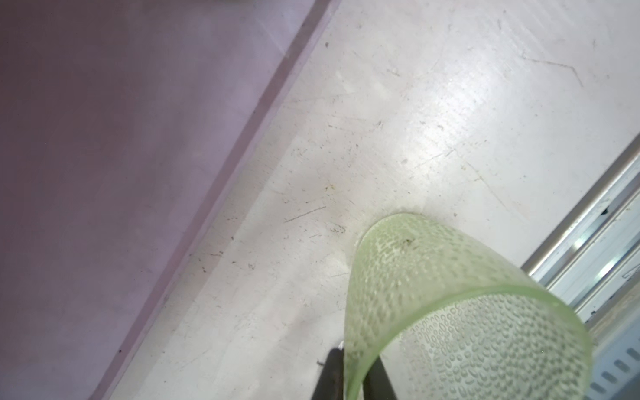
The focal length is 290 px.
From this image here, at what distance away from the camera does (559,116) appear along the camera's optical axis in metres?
0.131

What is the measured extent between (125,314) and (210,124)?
0.102m

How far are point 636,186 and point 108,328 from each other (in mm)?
289

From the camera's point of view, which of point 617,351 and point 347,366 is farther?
point 617,351

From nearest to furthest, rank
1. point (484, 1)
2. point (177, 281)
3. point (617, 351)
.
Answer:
point (484, 1)
point (177, 281)
point (617, 351)

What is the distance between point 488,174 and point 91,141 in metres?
0.179

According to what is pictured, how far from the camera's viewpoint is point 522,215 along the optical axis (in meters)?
0.147

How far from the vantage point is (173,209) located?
0.141 metres

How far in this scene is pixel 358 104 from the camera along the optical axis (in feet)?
0.425

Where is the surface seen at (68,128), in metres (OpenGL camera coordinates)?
(-0.100, 0.027, -0.130)

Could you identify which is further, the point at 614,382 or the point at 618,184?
the point at 614,382

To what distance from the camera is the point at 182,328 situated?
164mm

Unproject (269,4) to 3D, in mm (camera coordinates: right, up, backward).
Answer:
(-19, 70, -116)

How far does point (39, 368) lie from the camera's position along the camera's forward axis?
166 millimetres

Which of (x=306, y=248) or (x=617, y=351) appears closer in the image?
(x=306, y=248)

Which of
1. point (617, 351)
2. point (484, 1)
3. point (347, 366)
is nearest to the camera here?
point (347, 366)

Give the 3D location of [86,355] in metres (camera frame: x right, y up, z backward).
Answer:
(-0.120, -0.075, -0.164)

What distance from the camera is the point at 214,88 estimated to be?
0.125 m

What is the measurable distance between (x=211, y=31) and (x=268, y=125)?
0.038 m

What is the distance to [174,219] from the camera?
0.466ft

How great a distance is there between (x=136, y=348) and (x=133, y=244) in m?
0.049

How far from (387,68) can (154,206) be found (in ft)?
0.389

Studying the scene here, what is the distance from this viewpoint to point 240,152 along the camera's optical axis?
0.432 feet
